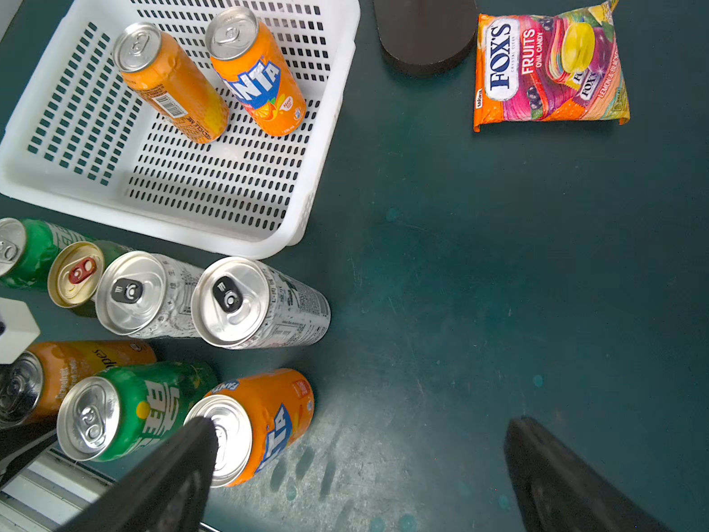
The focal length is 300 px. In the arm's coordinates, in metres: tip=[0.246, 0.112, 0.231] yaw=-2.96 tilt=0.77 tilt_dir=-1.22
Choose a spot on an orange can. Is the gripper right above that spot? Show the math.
Orange can: pixel (257, 409)
Spot straight below the gripper: (390, 385)
Offset right in the image ≈ -0.089 m
Offset up in the image ≈ -0.010 m
Image right, in the arm's axes = (cos(yaw), sin(yaw)) = (cos(-2.96), sin(-2.96)) = (-0.984, -0.181)
Image up, in the arm's axes = (-sin(yaw), cos(yaw)) = (0.181, -0.984)
Move = offset right × image right + offset up × image up = -0.089 × (-0.984, -0.181) + (-0.010) × (0.181, -0.984) = (0.086, 0.026) m
Goal = tip + move = (0.246, 0.112) + (0.086, 0.026) = (0.332, 0.138) m
Distance to move = √(0.086² + 0.026²) = 0.090 m
Lined up (within 0.02 m)? 0.090 ≥ 0.02, so no
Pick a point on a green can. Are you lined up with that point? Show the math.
Green can: pixel (125, 408)
Spot straight below the gripper: (390, 385)
Offset right in the image ≈ -0.193 m
Offset up in the image ≈ -0.011 m
Image right, in the arm's axes = (cos(yaw), sin(yaw)) = (cos(-2.96), sin(-2.96)) = (-0.984, -0.181)
Image up, in the arm's axes = (-sin(yaw), cos(yaw)) = (0.181, -0.984)
Move = offset right × image right + offset up × image up = -0.193 × (-0.984, -0.181) + (-0.011) × (0.181, -0.984) = (0.188, 0.046) m
Goal = tip + move = (0.246, 0.112) + (0.188, 0.046) = (0.434, 0.158) m
Distance to move = √(0.188² + 0.046²) = 0.194 m
Lined up (within 0.02 m)? 0.194 ≥ 0.02, so no
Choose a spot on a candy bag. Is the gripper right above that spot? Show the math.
Candy bag: pixel (548, 72)
Spot straight below the gripper: (390, 385)
Offset right in the image ≈ 0.178 m
Offset up in the image ≈ 0.299 m
Image right, in the arm's axes = (cos(yaw), sin(yaw)) = (cos(-2.96), sin(-2.96)) = (-0.984, -0.181)
Image up, in the arm's axes = (-sin(yaw), cos(yaw)) = (0.181, -0.984)
Move = offset right × image right + offset up × image up = 0.178 × (-0.984, -0.181) + 0.299 × (0.181, -0.984) = (-0.121, -0.326) m
Goal = tip + move = (0.246, 0.112) + (-0.121, -0.326) = (0.125, -0.214) m
Distance to move = √((-0.121)² + (-0.326)²) = 0.348 m
Lined up (within 0.02 m)? 0.348 ≥ 0.02, so no
